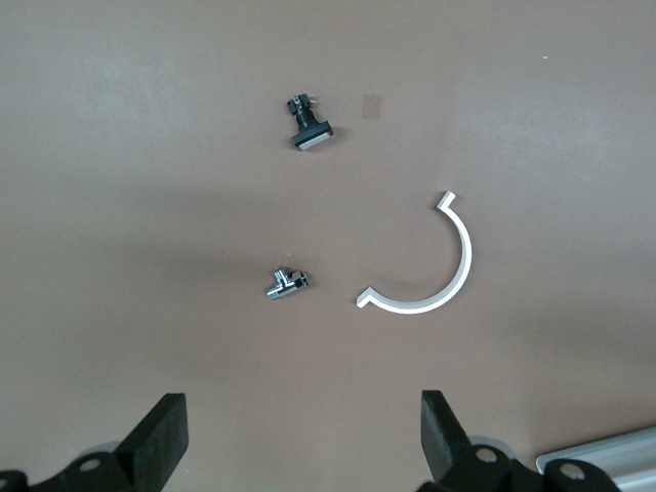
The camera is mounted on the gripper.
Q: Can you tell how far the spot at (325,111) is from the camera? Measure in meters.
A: Roughly 0.508 meters from the viewpoint.
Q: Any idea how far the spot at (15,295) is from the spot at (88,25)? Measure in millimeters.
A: Somewhere around 410 millimeters.
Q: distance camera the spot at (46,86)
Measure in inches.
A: Approximately 20.9 inches.
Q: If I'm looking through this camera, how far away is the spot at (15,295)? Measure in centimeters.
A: Approximately 60.4 centimeters.
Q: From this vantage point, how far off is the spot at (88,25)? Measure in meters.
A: Somewhere near 0.509 meters.
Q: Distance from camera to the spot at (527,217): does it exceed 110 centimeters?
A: No
